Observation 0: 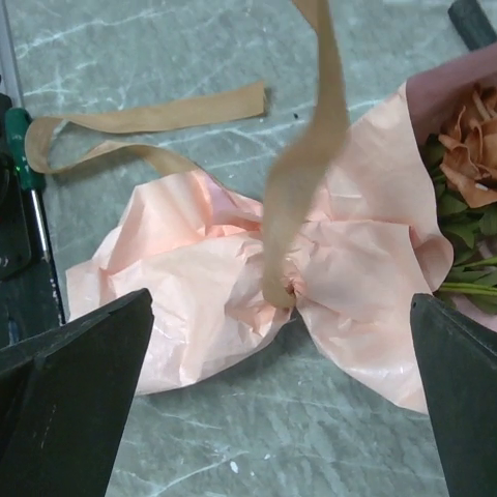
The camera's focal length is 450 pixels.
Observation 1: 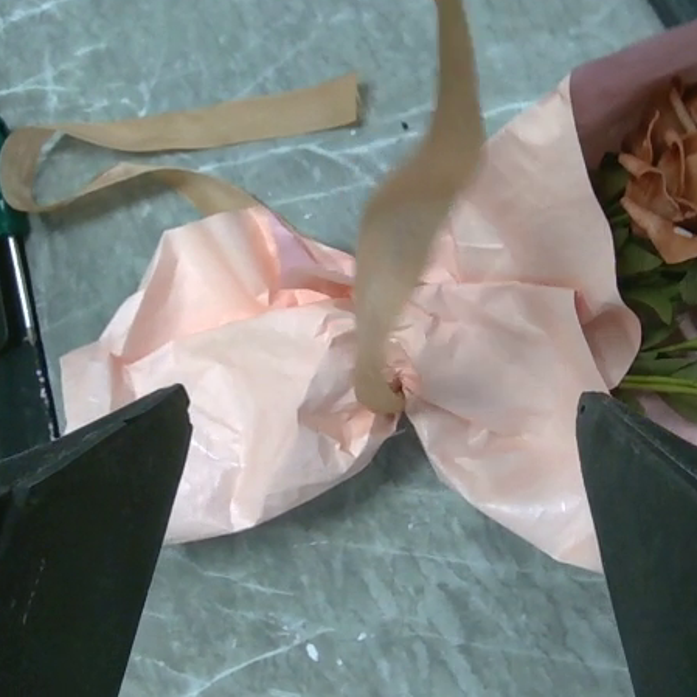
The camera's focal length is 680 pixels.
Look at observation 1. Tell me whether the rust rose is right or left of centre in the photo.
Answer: Right.
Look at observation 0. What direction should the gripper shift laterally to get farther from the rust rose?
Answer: Left.
